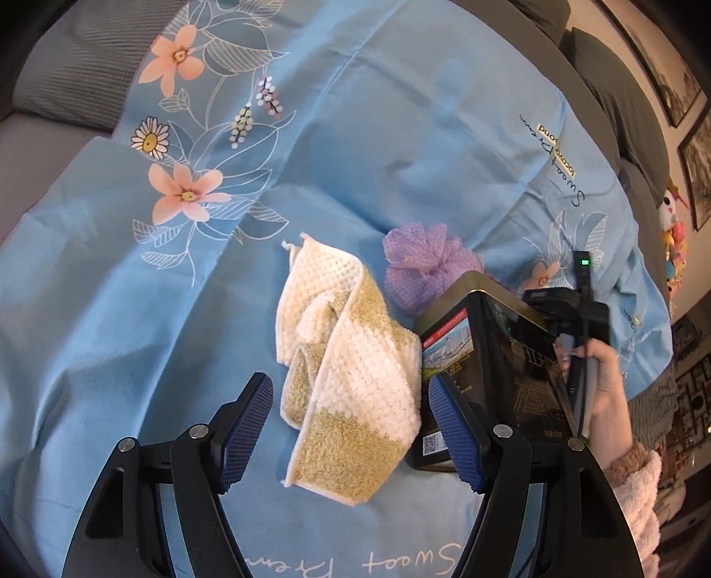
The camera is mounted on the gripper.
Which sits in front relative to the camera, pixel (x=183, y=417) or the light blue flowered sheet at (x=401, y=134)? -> Pixel (x=183, y=417)
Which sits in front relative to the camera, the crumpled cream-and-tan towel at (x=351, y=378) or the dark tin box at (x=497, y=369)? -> The dark tin box
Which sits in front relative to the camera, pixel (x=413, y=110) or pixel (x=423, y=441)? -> Pixel (x=423, y=441)
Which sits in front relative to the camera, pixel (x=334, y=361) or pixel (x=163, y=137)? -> Pixel (x=334, y=361)
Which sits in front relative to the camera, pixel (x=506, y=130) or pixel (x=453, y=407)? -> Pixel (x=453, y=407)
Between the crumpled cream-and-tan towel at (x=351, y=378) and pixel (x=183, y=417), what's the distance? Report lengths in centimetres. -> 11.0 cm
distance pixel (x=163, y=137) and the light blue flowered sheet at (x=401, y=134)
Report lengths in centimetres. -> 27.8 cm
